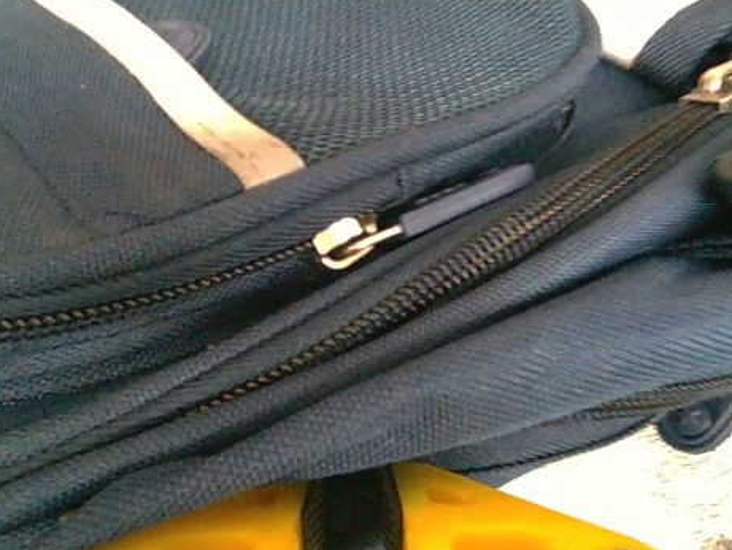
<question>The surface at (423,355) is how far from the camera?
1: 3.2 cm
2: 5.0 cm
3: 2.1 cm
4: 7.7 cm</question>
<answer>4</answer>
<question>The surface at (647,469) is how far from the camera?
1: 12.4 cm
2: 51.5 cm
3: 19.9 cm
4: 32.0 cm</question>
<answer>3</answer>
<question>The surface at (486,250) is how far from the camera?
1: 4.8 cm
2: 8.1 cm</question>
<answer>2</answer>
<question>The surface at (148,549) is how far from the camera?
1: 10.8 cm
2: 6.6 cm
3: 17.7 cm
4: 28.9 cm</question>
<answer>2</answer>
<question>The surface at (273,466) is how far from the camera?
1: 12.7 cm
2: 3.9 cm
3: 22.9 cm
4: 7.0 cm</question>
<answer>4</answer>
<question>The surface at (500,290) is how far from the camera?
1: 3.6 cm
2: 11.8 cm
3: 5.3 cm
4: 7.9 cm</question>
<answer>4</answer>
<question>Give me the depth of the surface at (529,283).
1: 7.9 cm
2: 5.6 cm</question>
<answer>1</answer>
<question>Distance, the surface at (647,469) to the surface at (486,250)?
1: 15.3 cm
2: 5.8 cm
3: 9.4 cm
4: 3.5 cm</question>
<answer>1</answer>
